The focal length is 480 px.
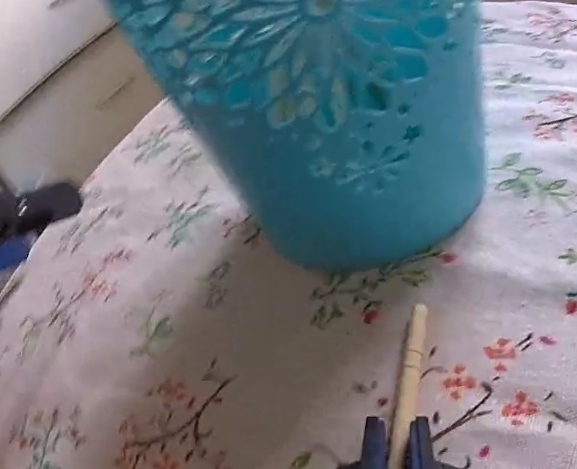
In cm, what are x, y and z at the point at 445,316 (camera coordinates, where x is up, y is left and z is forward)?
(-2.6, -5.0, 14.4)

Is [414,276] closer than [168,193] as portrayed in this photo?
Yes

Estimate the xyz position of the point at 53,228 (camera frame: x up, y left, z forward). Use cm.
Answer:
(1.0, 16.8, 30.9)

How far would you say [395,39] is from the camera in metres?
0.113

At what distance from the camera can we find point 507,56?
0.250 metres

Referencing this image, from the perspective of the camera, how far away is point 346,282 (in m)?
0.172

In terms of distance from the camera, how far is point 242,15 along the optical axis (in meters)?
0.104

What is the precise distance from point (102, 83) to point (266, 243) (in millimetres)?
1241

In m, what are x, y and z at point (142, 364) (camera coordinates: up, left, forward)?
(-0.050, 0.061, 0.183)

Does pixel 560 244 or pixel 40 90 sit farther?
pixel 40 90

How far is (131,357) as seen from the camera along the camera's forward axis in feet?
0.619

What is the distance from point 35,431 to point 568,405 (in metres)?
0.212

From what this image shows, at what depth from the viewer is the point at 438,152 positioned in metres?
0.142

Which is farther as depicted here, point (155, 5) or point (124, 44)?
point (124, 44)

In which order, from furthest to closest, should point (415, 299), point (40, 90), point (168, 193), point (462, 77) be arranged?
point (40, 90) > point (168, 193) > point (415, 299) > point (462, 77)

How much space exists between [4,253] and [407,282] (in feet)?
0.804

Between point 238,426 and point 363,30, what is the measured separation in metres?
0.122

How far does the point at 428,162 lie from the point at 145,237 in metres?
0.162

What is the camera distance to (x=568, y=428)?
101 mm

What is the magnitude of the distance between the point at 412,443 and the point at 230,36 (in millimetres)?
107

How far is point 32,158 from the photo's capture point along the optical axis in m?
1.093

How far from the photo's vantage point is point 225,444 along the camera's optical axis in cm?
14.2

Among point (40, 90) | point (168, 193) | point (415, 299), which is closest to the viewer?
point (415, 299)
